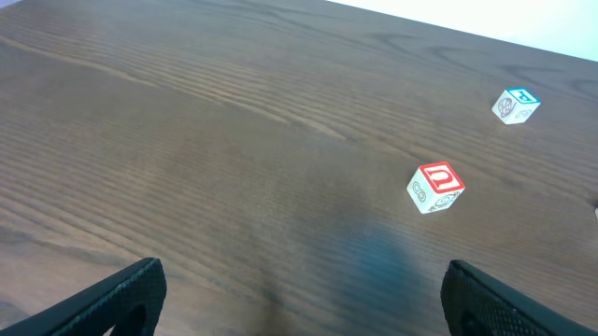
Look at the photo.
Taken left-right from the claw, the block located at (436, 186) is located 11.2cm right.
For the fingertips to be even with the block located at (436, 186), the arm must advance 14.7cm.
